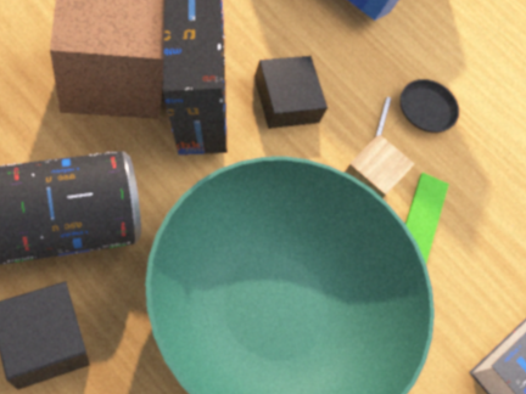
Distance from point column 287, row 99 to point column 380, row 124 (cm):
8.8
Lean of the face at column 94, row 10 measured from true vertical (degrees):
90
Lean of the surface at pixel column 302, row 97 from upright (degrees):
90
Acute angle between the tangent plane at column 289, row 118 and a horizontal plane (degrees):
90
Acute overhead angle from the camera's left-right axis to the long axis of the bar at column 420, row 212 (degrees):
69
